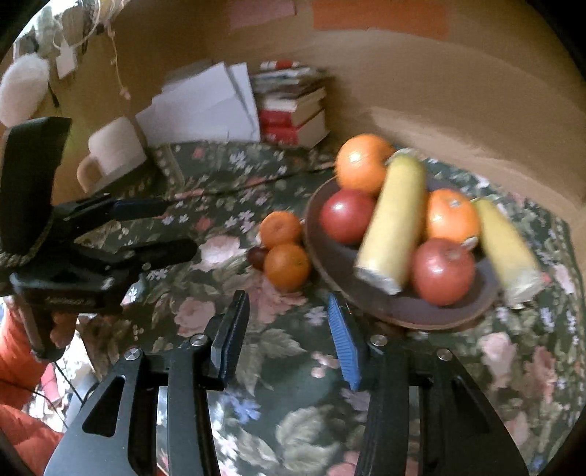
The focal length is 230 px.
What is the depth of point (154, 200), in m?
0.187
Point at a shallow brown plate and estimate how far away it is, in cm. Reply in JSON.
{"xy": [405, 309], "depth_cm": 13.4}
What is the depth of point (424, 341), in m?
0.124
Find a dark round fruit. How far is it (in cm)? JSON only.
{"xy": [444, 270], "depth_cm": 11.3}
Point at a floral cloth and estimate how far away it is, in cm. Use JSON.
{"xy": [289, 415], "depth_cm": 10.5}
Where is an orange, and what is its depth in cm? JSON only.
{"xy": [288, 266], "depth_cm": 15.6}
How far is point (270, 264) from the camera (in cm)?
16.1
